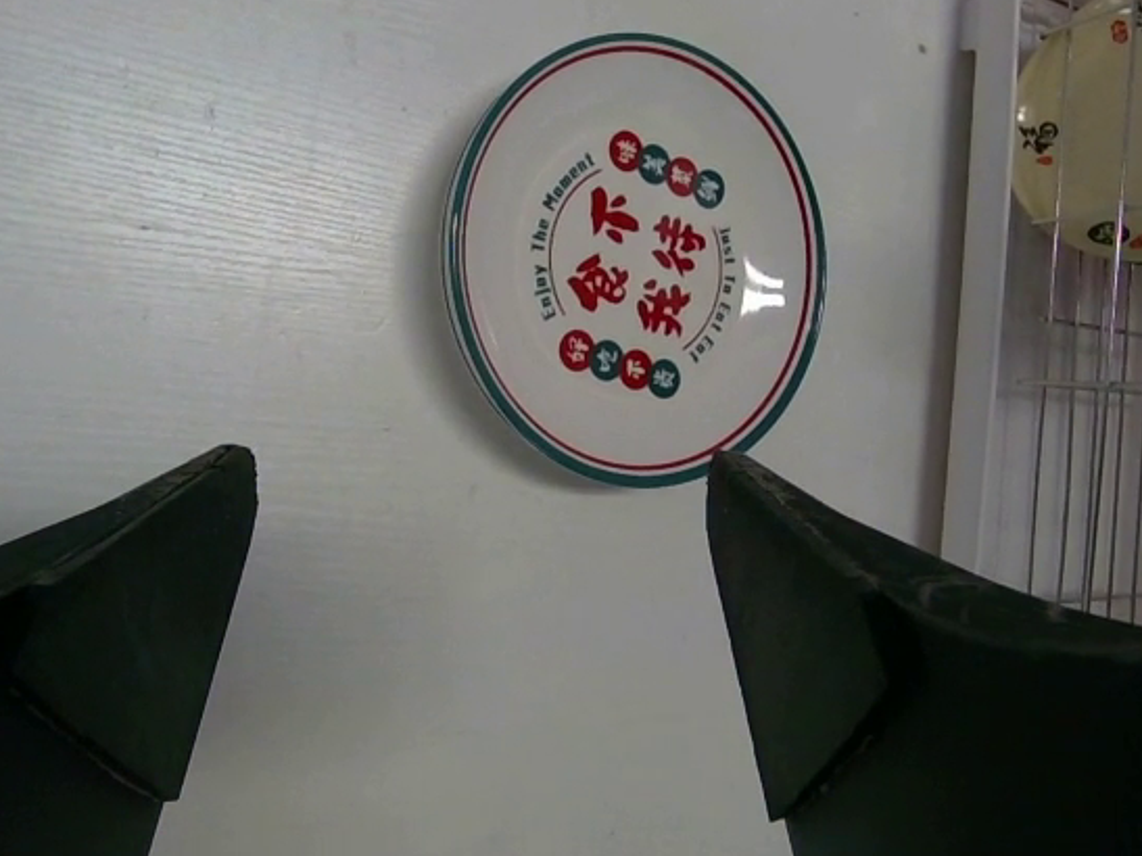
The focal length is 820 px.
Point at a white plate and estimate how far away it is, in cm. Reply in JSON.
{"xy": [635, 236], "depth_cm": 37.9}
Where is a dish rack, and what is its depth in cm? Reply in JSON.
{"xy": [1067, 508], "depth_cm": 52.7}
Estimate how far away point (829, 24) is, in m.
0.45
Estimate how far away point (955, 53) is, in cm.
48.9
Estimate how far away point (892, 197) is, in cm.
47.0
